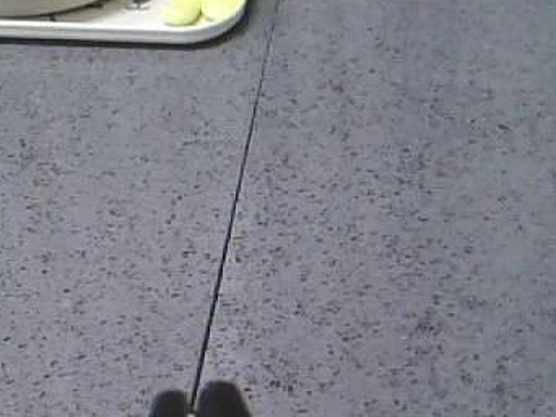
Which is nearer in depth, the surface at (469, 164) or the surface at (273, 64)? The surface at (469, 164)
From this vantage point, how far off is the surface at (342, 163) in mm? 394 mm
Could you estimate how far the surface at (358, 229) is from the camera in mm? 360 mm
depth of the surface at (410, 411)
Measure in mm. 293 mm
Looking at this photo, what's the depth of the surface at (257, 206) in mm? 373 mm
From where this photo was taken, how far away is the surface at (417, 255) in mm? 348 mm
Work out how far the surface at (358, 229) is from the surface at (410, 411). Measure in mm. 93 mm
